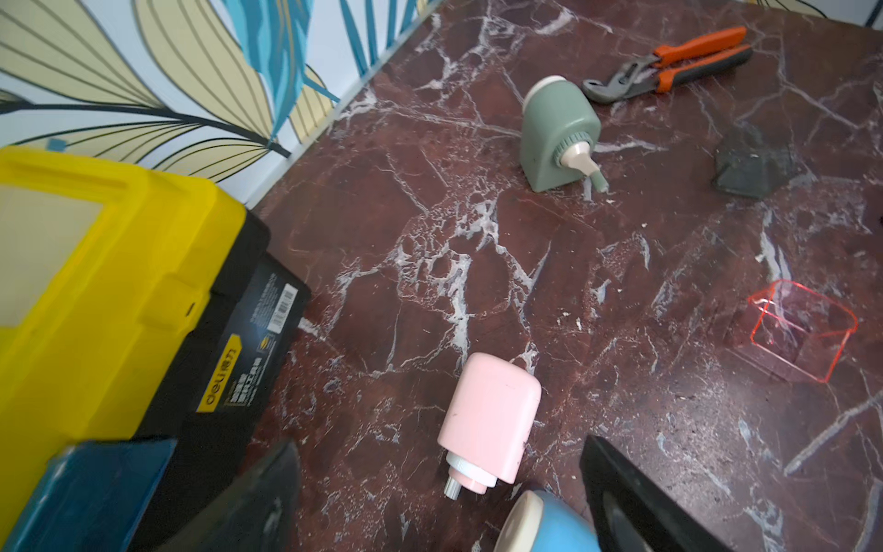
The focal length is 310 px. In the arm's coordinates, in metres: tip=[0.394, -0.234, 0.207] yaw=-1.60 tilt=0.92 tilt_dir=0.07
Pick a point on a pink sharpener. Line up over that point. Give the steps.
Pink sharpener: pixel (491, 421)
Going straight down, the gripper lands at: (463, 438)
Offset right in the image ≈ 0.019 m
Offset up in the image ≈ 0.009 m
Image right, in the arm's axes = (cos(yaw), sin(yaw)) = (cos(-1.60), sin(-1.60)) = (-0.029, -1.000)
Image up, in the arm's axes = (-sin(yaw), cos(yaw)) = (1.000, -0.029)
Move = offset right × image right + offset up × image up = 0.019 × (-0.029, -1.000) + 0.009 × (1.000, -0.029) = (0.008, -0.019) m
Goal = tip + move = (0.394, -0.234) + (0.008, -0.019) = (0.402, -0.253) m
Distance to move = √(0.008² + (-0.019)²) = 0.021 m
Lined up already (within 0.02 m)? 0.021 ≥ 0.02, so no
